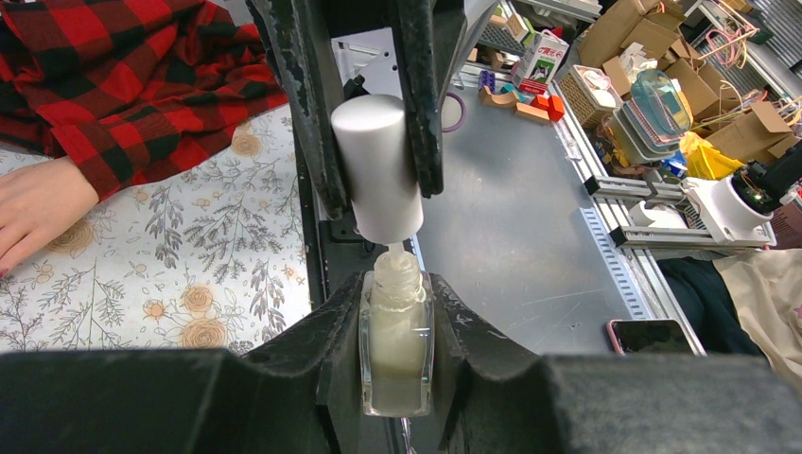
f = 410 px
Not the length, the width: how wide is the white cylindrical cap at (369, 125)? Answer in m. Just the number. 0.014
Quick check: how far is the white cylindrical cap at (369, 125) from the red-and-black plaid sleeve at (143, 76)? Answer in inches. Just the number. 21.3
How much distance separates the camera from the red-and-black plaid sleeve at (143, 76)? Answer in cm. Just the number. 48.8
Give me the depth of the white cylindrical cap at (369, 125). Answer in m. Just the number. 0.078
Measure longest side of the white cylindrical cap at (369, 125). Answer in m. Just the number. 0.034
